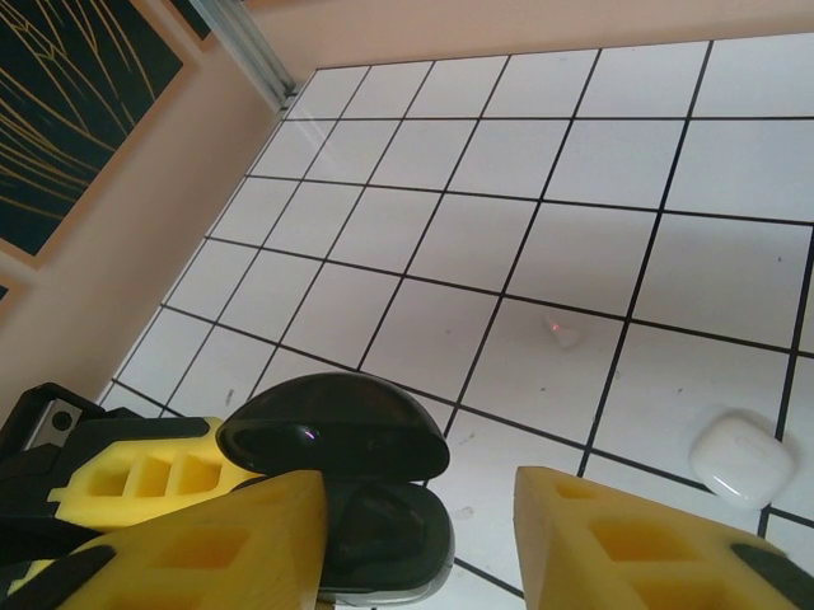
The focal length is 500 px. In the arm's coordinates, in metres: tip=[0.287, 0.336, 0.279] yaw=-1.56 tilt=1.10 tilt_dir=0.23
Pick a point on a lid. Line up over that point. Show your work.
Lid: at (337, 425)
Going straight down, the gripper lands at: (429, 502)
Error right in the image ≈ -0.011 m
Error up in the image ≈ 0.011 m
Image right, in the arm's axes = (cos(yaw), sin(yaw)) = (cos(-1.56), sin(-1.56)) = (0.011, -1.000)
Image up, in the arm's axes = (-sin(yaw), cos(yaw)) = (1.000, 0.011)
Move = error right * image right + error up * image up = -0.011 * (0.011, -1.000) + 0.011 * (1.000, 0.011) = (0.011, 0.011) m
New position = tip + move = (0.287, 0.336) + (0.011, 0.011) = (0.298, 0.347) m
Length of the move = sqrt(0.011^2 + 0.011^2) = 0.016 m
Already lined up (within 0.02 m)? 0.016 < 0.02, so yes
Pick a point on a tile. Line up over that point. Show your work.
Tile: at (721, 276)
Going straight down, the gripper lands at: (429, 502)
Error right in the image ≈ 0.128 m
Error up in the image ≈ 0.194 m
Image right, in the arm's axes = (cos(yaw), sin(yaw)) = (cos(-1.56), sin(-1.56)) = (0.011, -1.000)
Image up, in the arm's axes = (-sin(yaw), cos(yaw)) = (1.000, 0.011)
Move = error right * image right + error up * image up = 0.128 * (0.011, -1.000) + 0.194 * (1.000, 0.011) = (0.195, -0.126) m
New position = tip + move = (0.287, 0.336) + (0.195, -0.126) = (0.482, 0.210) m
Length of the move = sqrt(0.195^2 + (-0.126)^2) = 0.232 m
Already lined up (within 0.02 m)? 0.232 >= 0.02, so no
